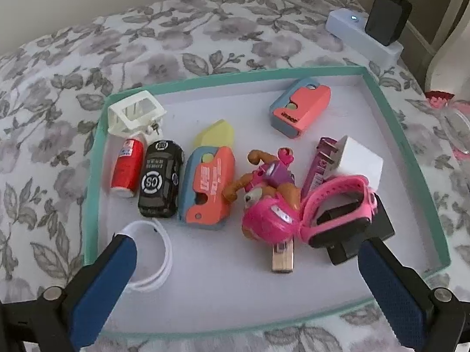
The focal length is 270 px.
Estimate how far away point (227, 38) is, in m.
0.344
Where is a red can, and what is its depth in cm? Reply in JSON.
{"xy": [126, 168], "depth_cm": 22.2}
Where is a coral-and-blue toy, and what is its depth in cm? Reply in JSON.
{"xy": [208, 189], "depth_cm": 21.0}
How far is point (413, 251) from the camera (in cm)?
19.9
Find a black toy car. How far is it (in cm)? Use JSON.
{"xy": [160, 185], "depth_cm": 20.4}
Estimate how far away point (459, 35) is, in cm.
22.7
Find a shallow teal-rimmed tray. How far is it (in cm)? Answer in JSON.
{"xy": [389, 115], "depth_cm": 24.7}
